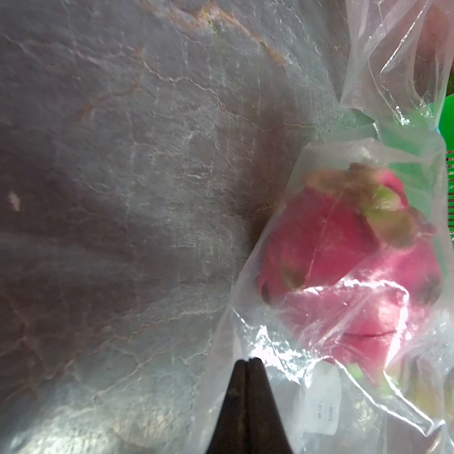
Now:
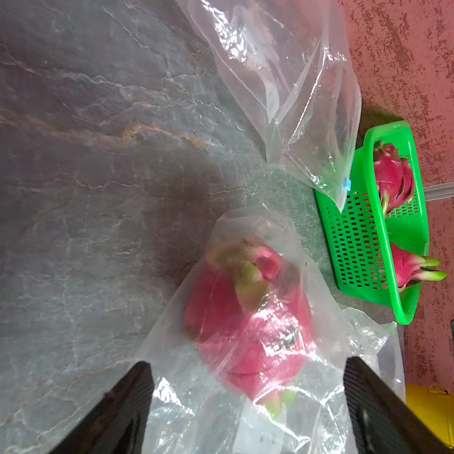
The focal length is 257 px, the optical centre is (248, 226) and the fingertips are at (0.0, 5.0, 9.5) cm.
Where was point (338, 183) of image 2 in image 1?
[428, 130]
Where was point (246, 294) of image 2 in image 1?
[384, 226]
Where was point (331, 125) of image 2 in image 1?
[438, 53]
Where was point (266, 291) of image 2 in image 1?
[409, 223]
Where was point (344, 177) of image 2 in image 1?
[435, 126]
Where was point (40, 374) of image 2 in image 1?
[96, 317]
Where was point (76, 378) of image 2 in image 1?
[138, 327]
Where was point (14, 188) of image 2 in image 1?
[66, 49]
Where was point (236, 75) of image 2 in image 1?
out of view
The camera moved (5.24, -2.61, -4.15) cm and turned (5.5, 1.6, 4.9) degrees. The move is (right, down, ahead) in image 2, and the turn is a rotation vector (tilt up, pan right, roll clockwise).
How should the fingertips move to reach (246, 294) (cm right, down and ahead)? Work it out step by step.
Match in image 1: (384, 226)
Lens distortion: small
With the camera's turn undone = (384, 226) rotated by (-5.5, -1.6, -4.9) degrees = (376, 239)
Parallax in x = 376 - 246 = 130 px
Pixels from centre = 376 - 248 = 128 px
Depth = (focal length * move right - pixels from centre * move ahead) / parallax = (257 * 5.24 - 128 * (-4.15)) / 130 = (1346.68 - (-531.2)) / 130 = 1877.88 / 130 = 14.4 cm
Right of the camera ≈ -0.1 cm
Down from the camera ≈ 3.6 cm
From the fingertips = (right, down, depth) - fingertips = (-0.1, 3.6, 14.4) - (0.0, 5.0, 9.5) = (-0.1, -1.4, 4.9) cm
Would closing now pinch that exact spot? no
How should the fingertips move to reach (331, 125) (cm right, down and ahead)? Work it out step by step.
Match in image 1: (438, 53)
Lens distortion: small
With the camera's turn undone = (438, 53) rotated by (-5.5, -1.6, -4.9) degrees = (403, 76)
Parallax in x = 403 - 331 = 72 px
Pixels from centre = 403 - 248 = 155 px
Depth = (focal length * move right - pixels from centre * move ahead) / parallax = (257 * 5.24 - 155 * (-4.15)) / 72 = (1346.68 - (-643.25)) / 72 = 1989.93 / 72 = 27.6 cm
Right of the camera ≈ 8.9 cm
Down from the camera ≈ -10.2 cm
From the fingertips = (right, down, depth) - fingertips = (8.9, -10.2, 27.6) - (0.0, 5.0, 9.5) = (8.9, -15.2, 18.1) cm
Would closing now pinch that exact spot? no
